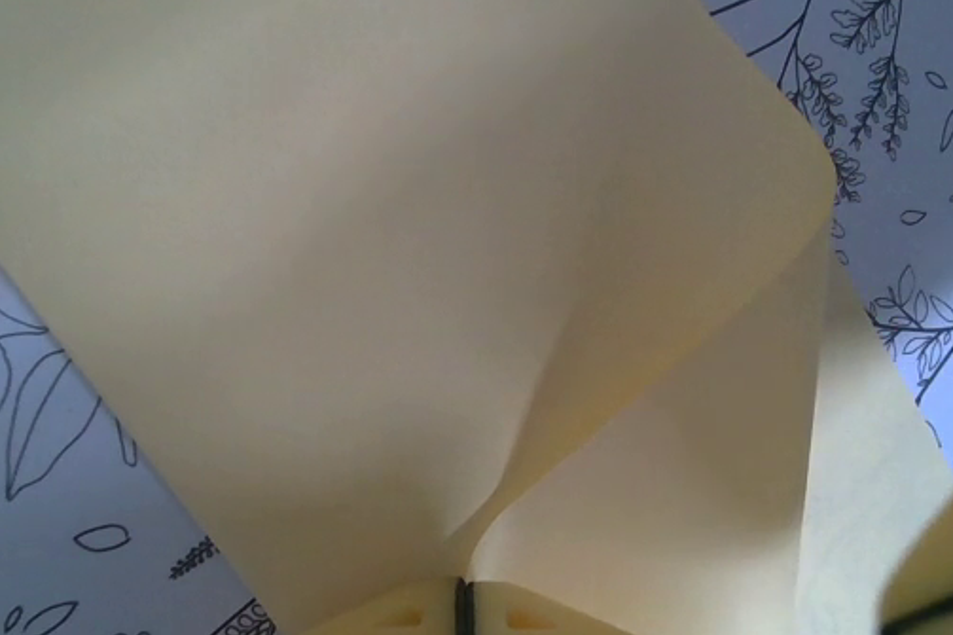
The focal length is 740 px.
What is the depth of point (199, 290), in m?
0.086
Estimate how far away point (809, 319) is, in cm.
11.5
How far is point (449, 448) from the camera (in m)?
0.096
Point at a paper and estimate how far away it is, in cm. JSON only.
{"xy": [381, 186], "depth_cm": 9.3}
